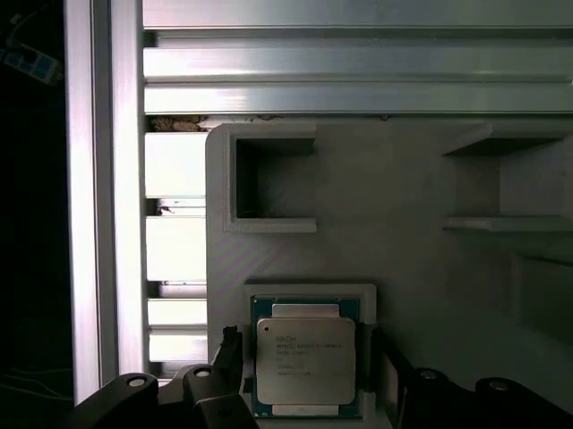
I'd like the distance from the camera to the cpu at pixel <305, 351>.
Answer:
About 15 centimetres.
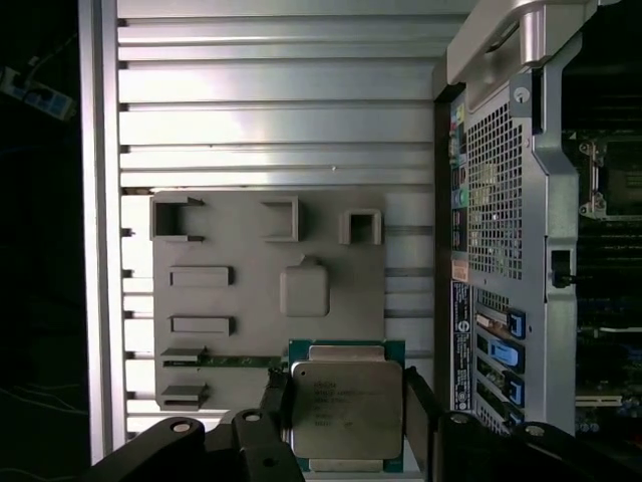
I'd like the distance from the camera to the cpu at pixel <346, 407>.
Answer:
About 15 centimetres.
